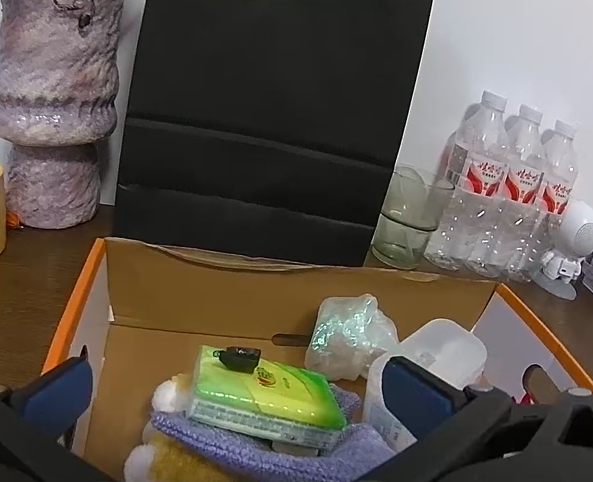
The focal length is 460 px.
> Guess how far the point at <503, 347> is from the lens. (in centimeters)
About 35.2 centimeters from the camera.
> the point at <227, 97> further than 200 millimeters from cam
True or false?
True
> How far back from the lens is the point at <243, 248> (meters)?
Estimated at 0.441 meters.
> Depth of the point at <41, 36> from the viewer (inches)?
Roughly 12.7 inches from the viewpoint.
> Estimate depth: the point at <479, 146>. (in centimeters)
50.4 centimeters or so.
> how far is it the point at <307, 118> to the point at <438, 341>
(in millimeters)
It's about 246 millimeters.
